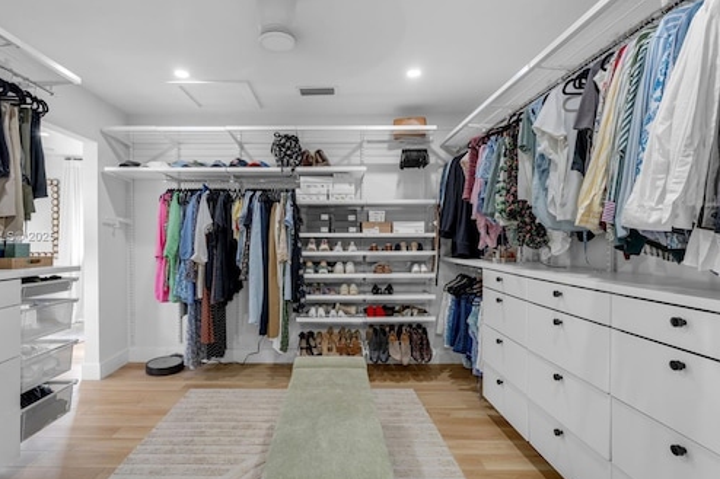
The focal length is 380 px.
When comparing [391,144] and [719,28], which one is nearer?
[719,28]

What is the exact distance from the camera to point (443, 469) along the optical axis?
208cm

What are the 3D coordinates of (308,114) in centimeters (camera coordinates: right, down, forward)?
(-53, -127, 382)

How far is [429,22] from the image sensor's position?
7.44 ft

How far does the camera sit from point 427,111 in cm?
384

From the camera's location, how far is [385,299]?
3499 mm

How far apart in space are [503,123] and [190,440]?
301 centimetres

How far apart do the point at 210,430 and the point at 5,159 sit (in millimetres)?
1946

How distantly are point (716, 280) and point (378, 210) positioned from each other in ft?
8.06

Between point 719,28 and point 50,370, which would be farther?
point 50,370

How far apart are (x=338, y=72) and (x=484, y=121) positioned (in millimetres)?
1446

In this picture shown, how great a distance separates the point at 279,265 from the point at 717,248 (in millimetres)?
2764

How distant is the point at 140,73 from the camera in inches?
112

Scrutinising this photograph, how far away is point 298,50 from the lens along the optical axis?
2559 mm

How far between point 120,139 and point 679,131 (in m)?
4.13

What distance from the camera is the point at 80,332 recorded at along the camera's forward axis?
4.81m

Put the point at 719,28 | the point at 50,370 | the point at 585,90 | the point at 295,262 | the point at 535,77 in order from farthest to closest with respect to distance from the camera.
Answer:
the point at 295,262, the point at 535,77, the point at 50,370, the point at 585,90, the point at 719,28

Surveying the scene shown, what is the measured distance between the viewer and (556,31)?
2409 millimetres

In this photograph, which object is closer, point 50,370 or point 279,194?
point 50,370

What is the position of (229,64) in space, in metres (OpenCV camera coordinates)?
(-0.96, -1.28, 2.73)

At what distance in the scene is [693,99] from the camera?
1.18 m

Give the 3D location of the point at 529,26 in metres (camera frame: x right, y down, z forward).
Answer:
(1.01, -1.28, 2.37)

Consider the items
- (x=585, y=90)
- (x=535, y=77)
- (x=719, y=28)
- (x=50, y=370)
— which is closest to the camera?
(x=719, y=28)
